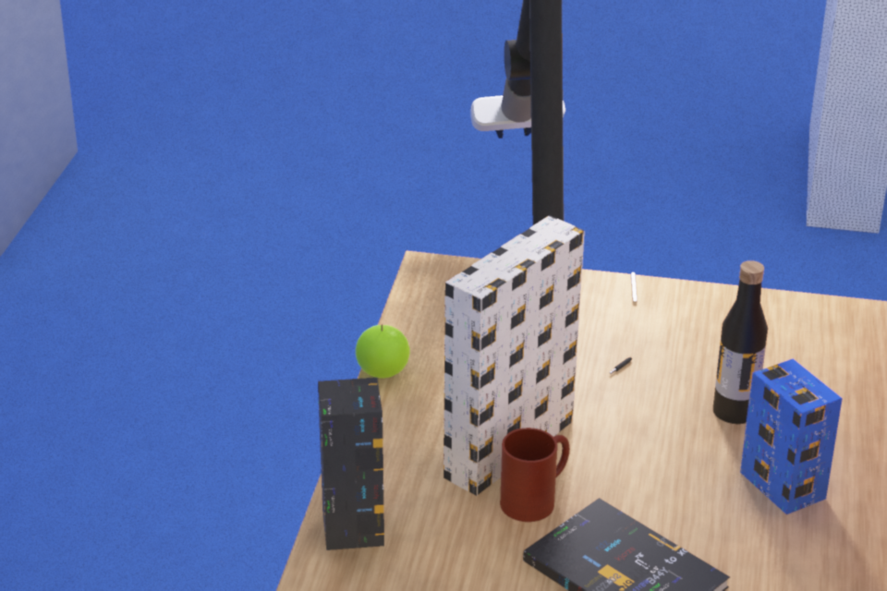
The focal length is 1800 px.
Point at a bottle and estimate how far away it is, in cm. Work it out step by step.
Location: (741, 347)
Edges: (721, 339), (765, 345)
Apparent size = sqrt((765 - 721)^2 + (345 - 339)^2) = 44 px
Actual size ≈ 5.7 cm
Depth = focal length * actual size / apparent size = 1800 * 5.7 / 44 = 233.2 cm
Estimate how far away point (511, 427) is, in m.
2.29
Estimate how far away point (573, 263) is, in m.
2.26
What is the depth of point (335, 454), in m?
2.12
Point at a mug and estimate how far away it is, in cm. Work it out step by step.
Location: (530, 473)
Edges: (532, 520), (536, 428)
Apparent size = sqrt((536 - 532)^2 + (520 - 428)^2) = 92 px
Actual size ≈ 11.5 cm
Depth = focal length * actual size / apparent size = 1800 * 11.5 / 92 = 225.0 cm
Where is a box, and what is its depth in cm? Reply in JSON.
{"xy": [510, 348], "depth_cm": 221.3}
